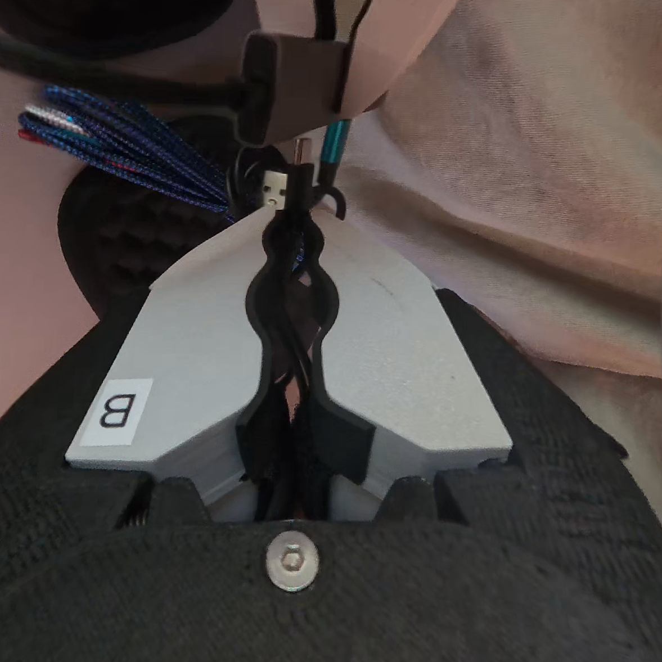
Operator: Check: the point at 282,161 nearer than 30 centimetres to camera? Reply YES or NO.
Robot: YES
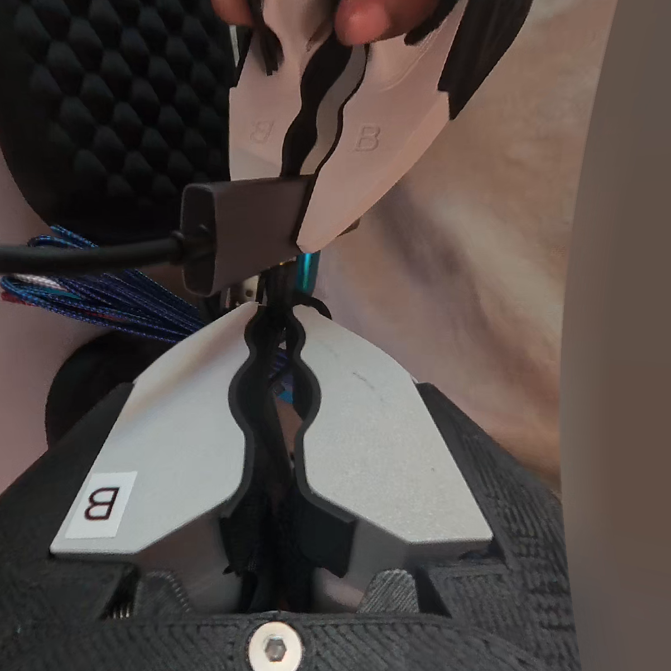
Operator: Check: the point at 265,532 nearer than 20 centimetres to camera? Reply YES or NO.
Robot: YES
